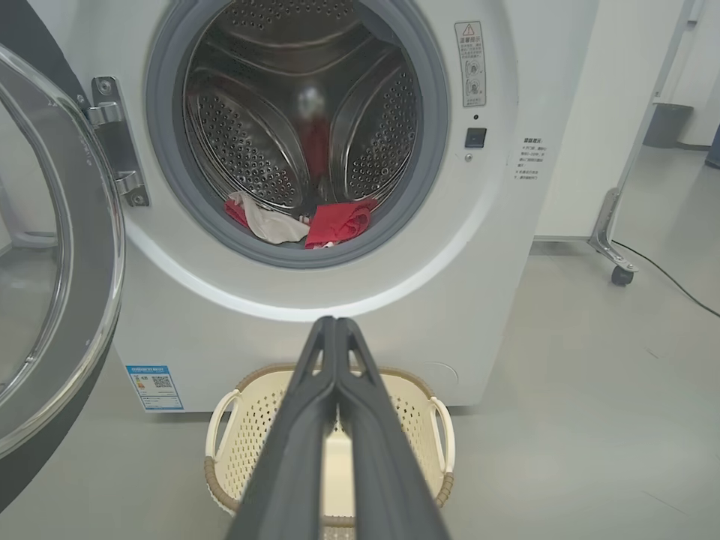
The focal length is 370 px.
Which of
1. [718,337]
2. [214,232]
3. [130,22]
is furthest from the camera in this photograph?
[718,337]

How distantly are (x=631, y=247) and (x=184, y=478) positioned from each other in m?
1.389

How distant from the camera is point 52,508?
1.312ft

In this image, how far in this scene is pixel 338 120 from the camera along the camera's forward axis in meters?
0.441

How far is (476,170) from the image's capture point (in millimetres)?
436

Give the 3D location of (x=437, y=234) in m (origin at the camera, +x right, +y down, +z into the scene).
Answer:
(0.097, -0.044, 0.471)

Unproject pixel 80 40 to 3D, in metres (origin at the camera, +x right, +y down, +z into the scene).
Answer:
(-0.269, -0.223, 0.330)

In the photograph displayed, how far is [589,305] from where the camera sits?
940 mm

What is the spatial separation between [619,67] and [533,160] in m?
0.784

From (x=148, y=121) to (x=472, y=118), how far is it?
1.158 feet

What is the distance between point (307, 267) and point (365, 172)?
144mm

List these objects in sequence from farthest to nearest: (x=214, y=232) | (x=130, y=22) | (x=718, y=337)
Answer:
(x=718, y=337), (x=214, y=232), (x=130, y=22)

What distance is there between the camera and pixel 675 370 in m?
0.769

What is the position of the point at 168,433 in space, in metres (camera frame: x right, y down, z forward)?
(-0.292, 0.251, 0.523)

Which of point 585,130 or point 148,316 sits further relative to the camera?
point 585,130

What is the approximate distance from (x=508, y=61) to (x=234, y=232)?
358 mm

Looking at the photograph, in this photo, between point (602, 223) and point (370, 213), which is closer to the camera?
point (370, 213)

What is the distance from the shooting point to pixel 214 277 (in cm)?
48.3

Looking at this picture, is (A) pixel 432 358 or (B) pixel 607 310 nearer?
(A) pixel 432 358

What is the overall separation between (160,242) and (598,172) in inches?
44.82

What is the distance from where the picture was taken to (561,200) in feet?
3.636

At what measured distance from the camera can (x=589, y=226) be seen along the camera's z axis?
3.793 ft

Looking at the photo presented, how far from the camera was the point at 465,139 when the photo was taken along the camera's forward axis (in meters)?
0.424
